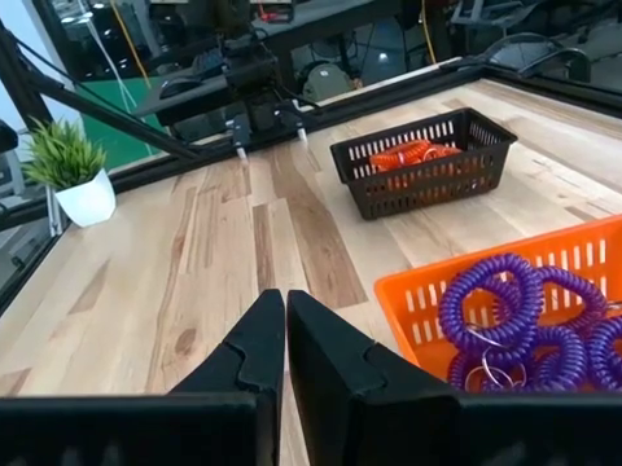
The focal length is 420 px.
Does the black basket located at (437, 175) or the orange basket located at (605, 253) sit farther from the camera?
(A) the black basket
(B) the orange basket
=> (A)
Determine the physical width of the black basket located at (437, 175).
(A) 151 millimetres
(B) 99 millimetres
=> (A)
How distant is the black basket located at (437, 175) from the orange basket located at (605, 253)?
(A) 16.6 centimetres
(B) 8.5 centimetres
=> (A)
